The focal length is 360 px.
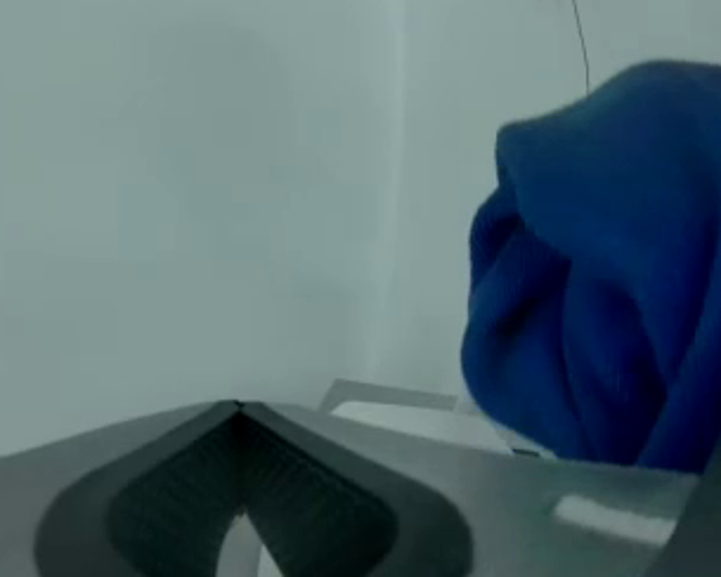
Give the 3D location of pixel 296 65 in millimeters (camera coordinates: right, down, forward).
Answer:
(-68, -293, 410)

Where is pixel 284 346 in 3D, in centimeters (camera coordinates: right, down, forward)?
(-9.4, 7.6, 45.9)

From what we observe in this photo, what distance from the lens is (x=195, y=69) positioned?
30.7cm

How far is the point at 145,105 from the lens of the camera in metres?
0.27

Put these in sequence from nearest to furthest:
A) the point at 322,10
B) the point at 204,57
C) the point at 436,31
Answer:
1. the point at 204,57
2. the point at 322,10
3. the point at 436,31

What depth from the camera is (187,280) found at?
341 mm

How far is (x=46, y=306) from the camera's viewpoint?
23.4 cm

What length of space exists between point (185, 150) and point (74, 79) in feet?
0.44

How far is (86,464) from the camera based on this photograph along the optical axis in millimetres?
57

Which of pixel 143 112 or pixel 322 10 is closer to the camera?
pixel 143 112

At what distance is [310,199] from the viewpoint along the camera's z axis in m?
0.46

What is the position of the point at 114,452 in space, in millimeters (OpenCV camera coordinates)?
(-51, 40, 65)

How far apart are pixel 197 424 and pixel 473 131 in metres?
0.71

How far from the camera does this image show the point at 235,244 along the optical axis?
38.0 centimetres

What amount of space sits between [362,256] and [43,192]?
1.415 feet

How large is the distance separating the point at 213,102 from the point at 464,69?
0.52 metres

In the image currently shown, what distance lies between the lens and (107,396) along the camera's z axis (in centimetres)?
29.2

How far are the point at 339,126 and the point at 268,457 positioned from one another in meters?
0.47

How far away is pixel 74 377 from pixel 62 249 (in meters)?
0.12

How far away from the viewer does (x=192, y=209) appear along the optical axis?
33.3cm

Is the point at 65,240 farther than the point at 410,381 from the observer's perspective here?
No

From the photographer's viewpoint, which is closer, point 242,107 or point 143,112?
point 143,112

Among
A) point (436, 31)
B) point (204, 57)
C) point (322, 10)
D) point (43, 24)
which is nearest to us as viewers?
point (43, 24)
